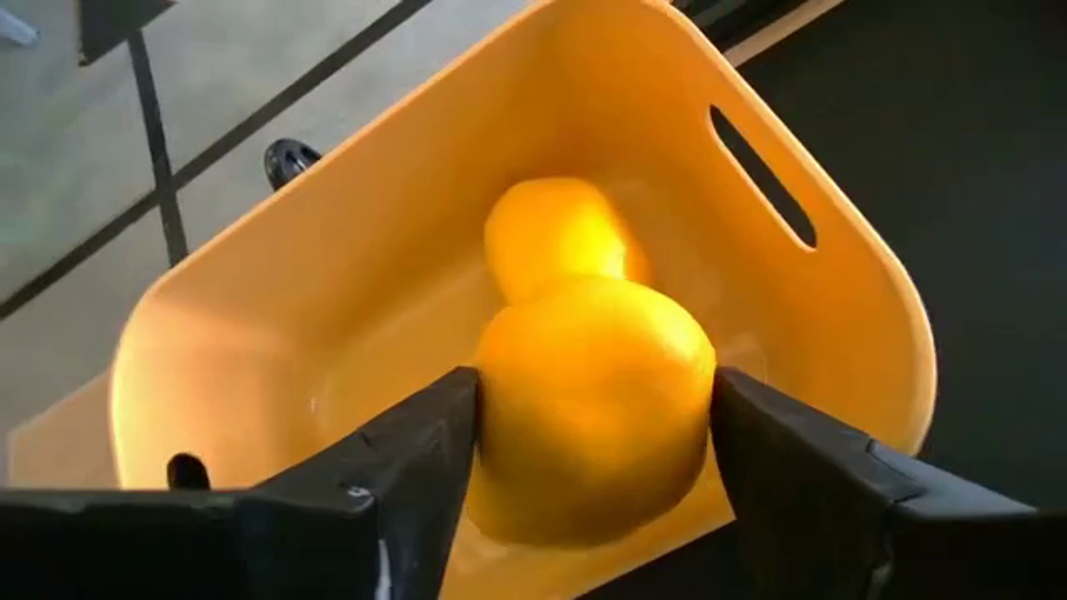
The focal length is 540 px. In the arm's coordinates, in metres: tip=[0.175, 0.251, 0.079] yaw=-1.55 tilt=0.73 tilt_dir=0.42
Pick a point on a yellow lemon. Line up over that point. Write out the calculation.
Yellow lemon: at (587, 409)
Spot straight below the gripper: (588, 399)
Gap right in the image ≈ 0.004 m
Gap up in the image ≈ -0.004 m
Image right, in the arm's axes = (cos(yaw), sin(yaw)) = (cos(-1.55), sin(-1.55)) = (0.021, -1.000)
Image up, in the arm's axes = (-sin(yaw), cos(yaw)) = (1.000, 0.021)
Move = gap right × image right + gap up × image up = 0.004 × (0.021, -1.000) + (-0.004) × (1.000, 0.021) = (-0.004, -0.004) m
Goal = tip + move = (0.175, 0.251) + (-0.004, -0.004) = (0.171, 0.247) m
Distance to move = √((-0.004)² + (-0.004)²) = 0.006 m
Lined up already (within 0.02 m)? 0.006 < 0.02, so yes
